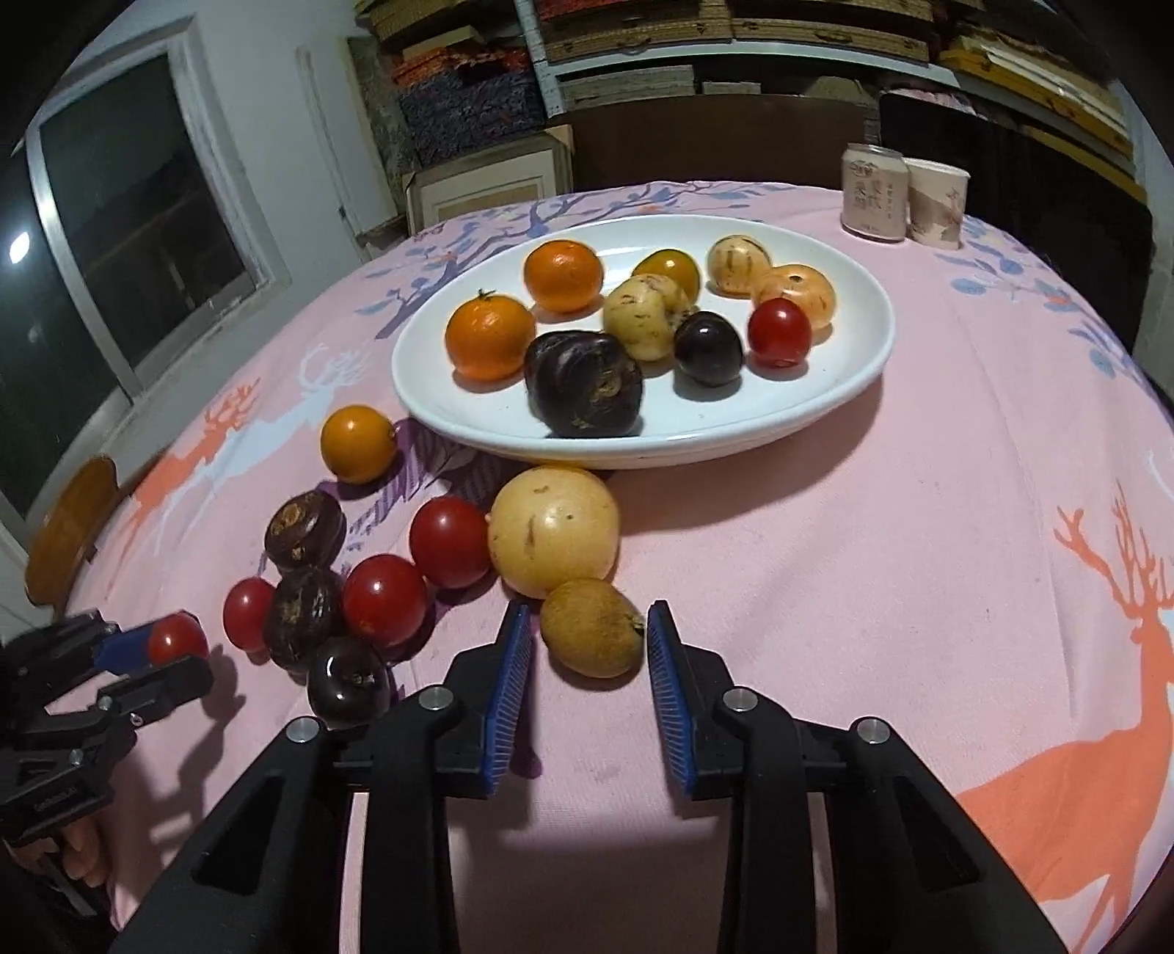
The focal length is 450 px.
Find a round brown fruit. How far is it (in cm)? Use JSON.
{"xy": [593, 630], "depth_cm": 11.0}
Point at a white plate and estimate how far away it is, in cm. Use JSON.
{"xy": [695, 435], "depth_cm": 12.6}
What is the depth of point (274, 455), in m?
0.24
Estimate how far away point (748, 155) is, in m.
0.90
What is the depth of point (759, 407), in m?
0.17
